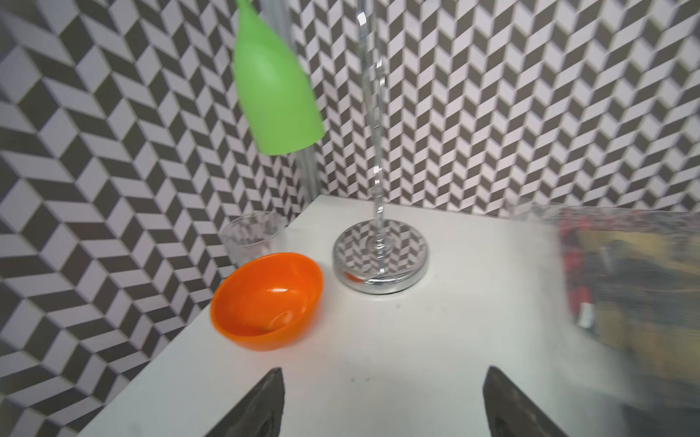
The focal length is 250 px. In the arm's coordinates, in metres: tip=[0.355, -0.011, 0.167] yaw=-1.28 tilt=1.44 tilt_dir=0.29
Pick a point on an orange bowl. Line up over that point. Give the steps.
Orange bowl: at (266, 301)
Where the gripper would land: below the image
Offset right in the image ≈ -0.134 m
Offset up in the image ≈ 0.176 m
Image right, in the arm's axes = (cos(yaw), sin(yaw)) = (cos(-1.28), sin(-1.28)) = (0.287, -0.958)
Image up, in the arm's axes = (-sin(yaw), cos(yaw)) = (0.958, 0.287)
Move = offset right × image right + offset up × image up = -0.134 × (0.287, -0.958) + 0.176 × (0.958, 0.287) = (0.130, 0.179) m
Goal = tip + move = (0.355, -0.011) + (0.130, 0.179) = (0.485, 0.168) m
Distance to move = √(0.130² + 0.179²) = 0.221 m
Lined up before the move (within 0.02 m)? 0.221 ≥ 0.02, so no
